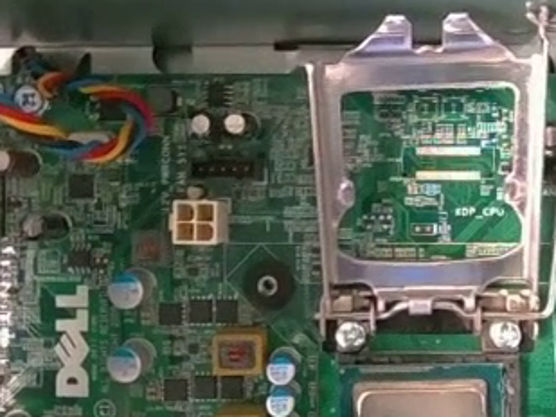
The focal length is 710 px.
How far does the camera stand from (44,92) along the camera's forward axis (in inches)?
6.35

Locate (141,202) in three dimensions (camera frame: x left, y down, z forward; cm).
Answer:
(3.1, -0.2, 17.3)

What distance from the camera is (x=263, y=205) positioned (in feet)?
0.555

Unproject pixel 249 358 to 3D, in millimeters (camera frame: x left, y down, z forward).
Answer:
(6, 34, 165)

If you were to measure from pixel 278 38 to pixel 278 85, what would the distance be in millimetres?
11

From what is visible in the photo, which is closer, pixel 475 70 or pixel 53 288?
pixel 475 70

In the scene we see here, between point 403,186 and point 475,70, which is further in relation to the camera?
point 403,186

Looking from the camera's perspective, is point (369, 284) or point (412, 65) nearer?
point (412, 65)

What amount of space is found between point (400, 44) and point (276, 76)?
40 millimetres

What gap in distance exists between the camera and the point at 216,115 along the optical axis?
6.68 inches

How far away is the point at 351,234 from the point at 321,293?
0.016m

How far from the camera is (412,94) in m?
0.163

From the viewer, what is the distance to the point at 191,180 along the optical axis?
0.170m

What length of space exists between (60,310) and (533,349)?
0.112 meters

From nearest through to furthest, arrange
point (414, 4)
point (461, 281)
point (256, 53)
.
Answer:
point (414, 4), point (461, 281), point (256, 53)

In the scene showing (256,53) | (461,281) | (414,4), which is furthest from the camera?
(256,53)

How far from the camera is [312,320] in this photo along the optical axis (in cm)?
16.8

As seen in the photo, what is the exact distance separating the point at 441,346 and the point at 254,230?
5.1 cm

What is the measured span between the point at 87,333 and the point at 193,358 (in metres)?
0.026

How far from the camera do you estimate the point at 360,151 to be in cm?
16.6

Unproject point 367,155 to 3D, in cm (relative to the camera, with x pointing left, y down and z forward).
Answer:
(-2.1, -1.2, 16.5)

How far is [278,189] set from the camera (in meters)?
0.169

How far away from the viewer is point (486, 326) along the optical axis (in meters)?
0.162
